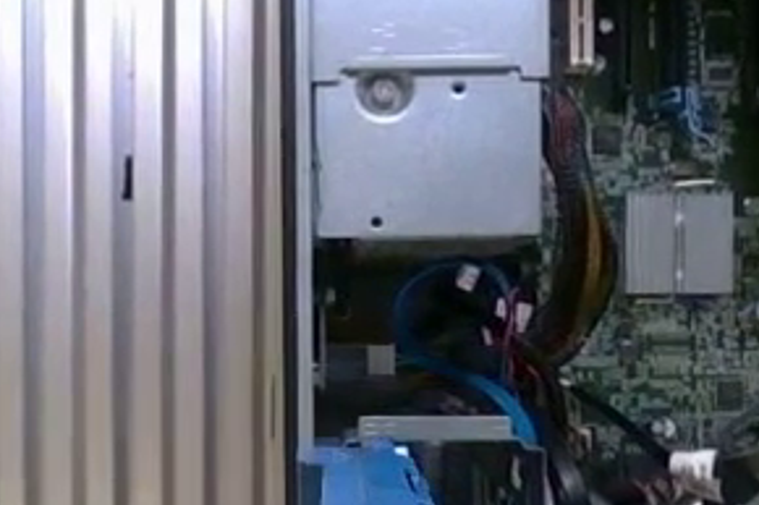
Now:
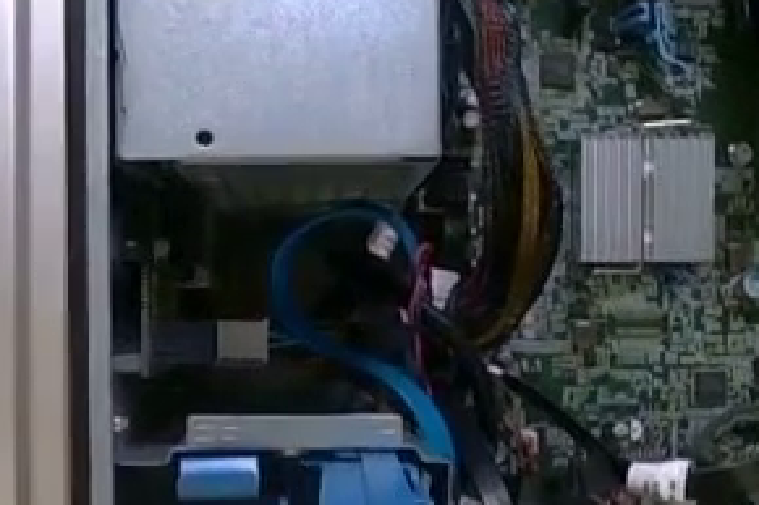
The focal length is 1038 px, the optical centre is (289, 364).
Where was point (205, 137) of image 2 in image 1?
[376, 221]
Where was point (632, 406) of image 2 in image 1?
[666, 409]
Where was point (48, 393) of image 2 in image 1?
[190, 399]
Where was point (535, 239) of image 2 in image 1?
[596, 281]
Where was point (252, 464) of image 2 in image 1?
[405, 451]
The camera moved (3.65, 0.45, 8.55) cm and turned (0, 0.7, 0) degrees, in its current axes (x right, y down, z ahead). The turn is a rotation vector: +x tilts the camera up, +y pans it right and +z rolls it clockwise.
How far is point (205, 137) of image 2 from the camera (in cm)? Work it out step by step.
Same point in image 1: (376, 221)
Lens distortion: small
With the camera's turn undone = (376, 221) rotated by (0, -0.7, 0) degrees = (363, 221)
Shift in x = 363 - 205 = 158 px
Pixels from centre = 363 - 289 = 74 px
Depth = (focal length * move right - pixels from centre * move ahead) / shift = (1038 * 3.65 - 74 * 8.55) / 158 = (3788.7 - 632.7) / 158 = 3156 / 158 = 20.0 cm
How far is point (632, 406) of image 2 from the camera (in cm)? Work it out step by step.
Same point in image 1: (666, 409)
Lens distortion: small
With the camera's turn undone = (666, 409) rotated by (0, -0.7, 0) degrees = (652, 409)
Shift in x = 652 - 632 = 20 px
Pixels from centre = 652 - 289 = 363 px
Depth = (focal length * move right - pixels from centre * move ahead) / shift = (1038 * 3.65 - 363 * 8.55) / 20 = (3788.7 - 3103.65) / 20 = 685.05 / 20 = 34.3 cm
